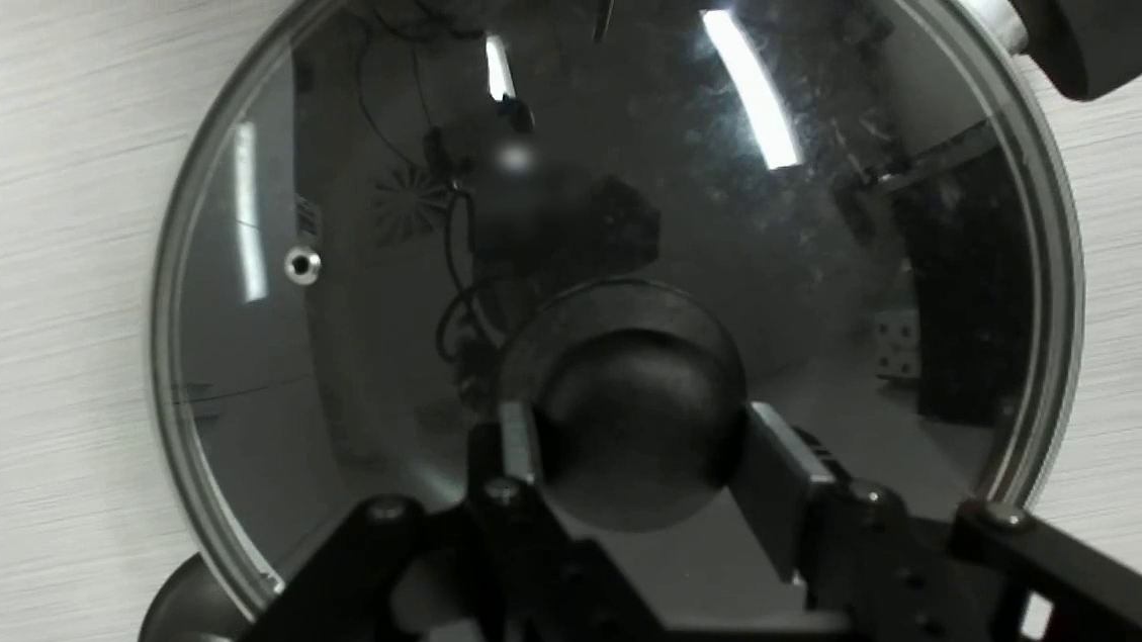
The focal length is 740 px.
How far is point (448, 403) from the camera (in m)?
0.217
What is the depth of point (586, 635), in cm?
8.8
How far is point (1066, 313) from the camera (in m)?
0.205
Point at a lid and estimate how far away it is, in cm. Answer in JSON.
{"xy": [469, 155], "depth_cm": 20.0}
